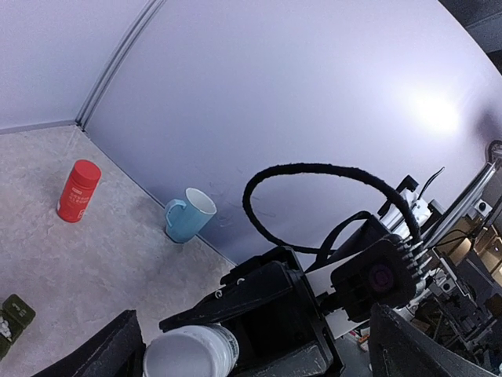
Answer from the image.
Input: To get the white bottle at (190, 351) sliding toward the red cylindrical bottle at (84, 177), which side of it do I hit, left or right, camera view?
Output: right
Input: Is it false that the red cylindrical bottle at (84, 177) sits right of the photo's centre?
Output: yes
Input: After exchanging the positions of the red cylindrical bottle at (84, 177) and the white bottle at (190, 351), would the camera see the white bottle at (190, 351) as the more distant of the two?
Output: yes
